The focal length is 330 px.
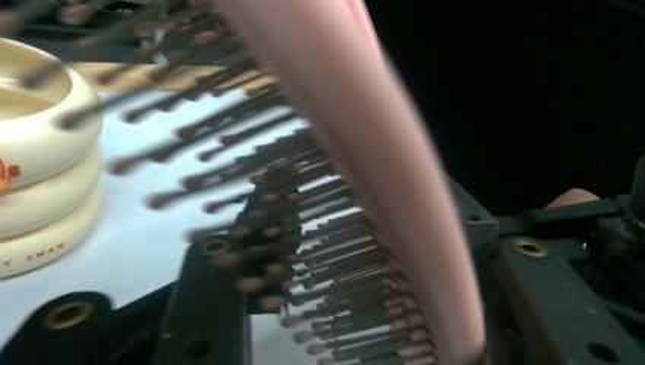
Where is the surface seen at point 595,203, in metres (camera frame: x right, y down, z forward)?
(0.117, 0.009, 0.140)

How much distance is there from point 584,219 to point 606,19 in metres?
0.869

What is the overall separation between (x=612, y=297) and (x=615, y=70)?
871mm

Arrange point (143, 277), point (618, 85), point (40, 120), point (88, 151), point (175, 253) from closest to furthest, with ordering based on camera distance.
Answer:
1. point (40, 120)
2. point (88, 151)
3. point (143, 277)
4. point (175, 253)
5. point (618, 85)

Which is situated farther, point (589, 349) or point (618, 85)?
point (618, 85)

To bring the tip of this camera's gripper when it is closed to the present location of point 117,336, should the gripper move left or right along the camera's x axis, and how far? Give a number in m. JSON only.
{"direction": "left", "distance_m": 0.045}

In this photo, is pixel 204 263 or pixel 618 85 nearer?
pixel 204 263

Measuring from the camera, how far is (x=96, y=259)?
20.9 cm

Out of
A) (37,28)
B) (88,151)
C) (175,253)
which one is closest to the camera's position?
(88,151)

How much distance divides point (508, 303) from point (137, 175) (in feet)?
0.933

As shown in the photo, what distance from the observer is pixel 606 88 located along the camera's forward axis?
73.9cm

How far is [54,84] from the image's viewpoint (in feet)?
0.611

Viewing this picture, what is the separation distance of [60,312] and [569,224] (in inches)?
6.57

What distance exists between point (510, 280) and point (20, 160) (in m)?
0.185

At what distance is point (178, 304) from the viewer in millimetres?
57

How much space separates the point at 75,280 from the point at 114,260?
23mm

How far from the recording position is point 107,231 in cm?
22.6

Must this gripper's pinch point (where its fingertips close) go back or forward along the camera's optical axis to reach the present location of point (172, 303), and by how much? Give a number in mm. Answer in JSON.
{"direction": "back", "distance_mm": 56}

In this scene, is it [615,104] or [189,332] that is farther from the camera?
[615,104]

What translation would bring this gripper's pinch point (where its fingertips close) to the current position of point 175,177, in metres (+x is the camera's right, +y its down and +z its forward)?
(-0.138, -0.013, 0.176)

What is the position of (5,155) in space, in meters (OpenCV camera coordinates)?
(-0.131, -0.011, 0.136)

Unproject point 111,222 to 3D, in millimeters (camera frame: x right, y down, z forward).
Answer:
(-149, 28, 232)

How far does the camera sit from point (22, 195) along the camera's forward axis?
0.154 metres

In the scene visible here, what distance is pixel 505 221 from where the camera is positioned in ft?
0.464

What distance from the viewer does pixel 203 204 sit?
0.270 meters

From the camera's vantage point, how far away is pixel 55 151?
15.2 cm

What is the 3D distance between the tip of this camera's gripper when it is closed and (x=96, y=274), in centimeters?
18.1
